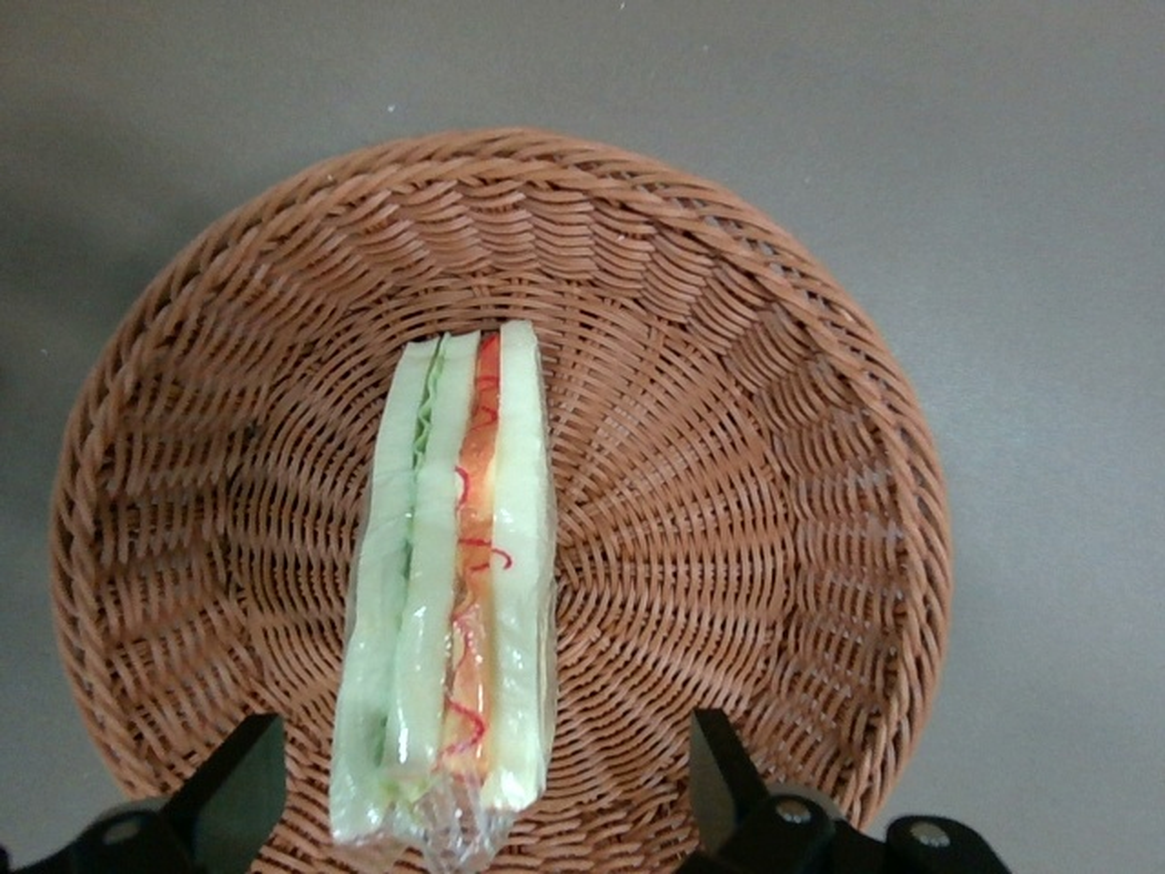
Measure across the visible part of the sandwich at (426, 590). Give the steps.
Physical span ~ 5.4 cm
Edge pixels: (351, 582), (554, 605)
Span in pixels = sqrt((554 - 351)**2 + (605 - 582)**2) = 204 px
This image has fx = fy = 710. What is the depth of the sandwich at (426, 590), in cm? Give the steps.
Depth = focal length * physical span / span in pixels = 710 * 5.4 / 204 = 18.8 cm
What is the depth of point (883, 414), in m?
0.213
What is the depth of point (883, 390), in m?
0.215
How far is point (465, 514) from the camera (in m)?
0.190
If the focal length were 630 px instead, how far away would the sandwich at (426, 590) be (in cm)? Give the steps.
Depth = focal length * physical span / span in pixels = 630 * 5.4 / 204 = 16.7 cm
